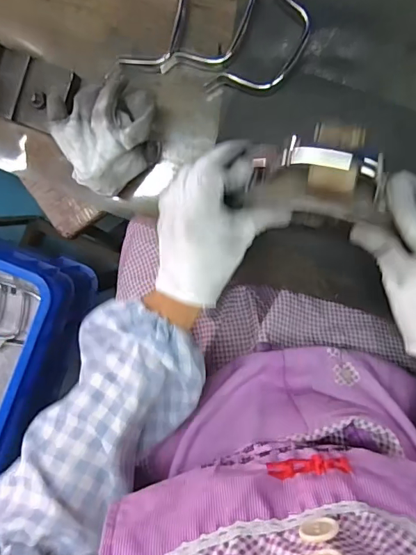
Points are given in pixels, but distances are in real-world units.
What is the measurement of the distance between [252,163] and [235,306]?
7.51 inches

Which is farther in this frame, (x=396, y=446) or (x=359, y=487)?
(x=396, y=446)

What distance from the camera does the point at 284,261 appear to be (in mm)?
443

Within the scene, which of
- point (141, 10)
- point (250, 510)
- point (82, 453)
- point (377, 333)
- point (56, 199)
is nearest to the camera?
point (250, 510)

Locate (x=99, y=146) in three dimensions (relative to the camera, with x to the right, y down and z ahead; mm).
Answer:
(-92, -112, 391)

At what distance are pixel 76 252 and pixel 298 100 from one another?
3.190 ft

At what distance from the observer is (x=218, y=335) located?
1.662 feet

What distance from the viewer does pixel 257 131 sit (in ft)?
1.430

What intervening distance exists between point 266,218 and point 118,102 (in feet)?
0.530

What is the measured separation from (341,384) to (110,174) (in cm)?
28.0

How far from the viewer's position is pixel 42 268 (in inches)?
27.04

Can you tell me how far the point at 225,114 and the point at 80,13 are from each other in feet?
0.573

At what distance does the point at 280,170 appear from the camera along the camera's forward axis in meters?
0.349

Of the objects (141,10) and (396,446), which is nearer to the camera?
(396,446)

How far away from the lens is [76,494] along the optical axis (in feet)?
1.166

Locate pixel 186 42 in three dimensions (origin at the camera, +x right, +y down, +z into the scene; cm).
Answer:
(-2.0, -22.7, 43.7)

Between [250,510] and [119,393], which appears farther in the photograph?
[119,393]

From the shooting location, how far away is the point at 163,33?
441 millimetres

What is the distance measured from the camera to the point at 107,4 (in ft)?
1.444

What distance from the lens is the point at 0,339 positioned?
69.9 cm

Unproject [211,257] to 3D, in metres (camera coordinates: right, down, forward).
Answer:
(0.003, -0.016, 0.371)

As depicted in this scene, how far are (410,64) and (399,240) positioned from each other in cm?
17.8

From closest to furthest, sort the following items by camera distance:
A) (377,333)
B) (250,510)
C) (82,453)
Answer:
1. (250,510)
2. (82,453)
3. (377,333)
